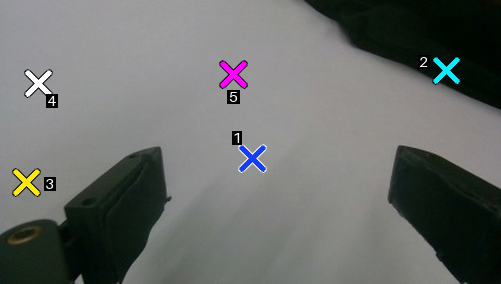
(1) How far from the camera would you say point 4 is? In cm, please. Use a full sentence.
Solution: From the lens, point 4 is about 15.6 cm away.
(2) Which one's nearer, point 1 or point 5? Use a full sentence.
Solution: In the depth comparison of point 1 and point 5, the closer one is point 1.
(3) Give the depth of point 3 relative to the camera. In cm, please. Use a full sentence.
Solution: From where the picture was taken, point 3 is about 12.4 cm away.
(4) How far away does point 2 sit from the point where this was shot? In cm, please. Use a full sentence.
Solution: The camera sees point 2 at a depth of 21.8 cm.
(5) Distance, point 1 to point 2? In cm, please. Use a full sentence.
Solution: distance from point 1 to point 2 is roughly 19.3 cm
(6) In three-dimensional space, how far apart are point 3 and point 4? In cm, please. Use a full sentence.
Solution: Point 3 and point 4 sit about 6.8 cm from each other.
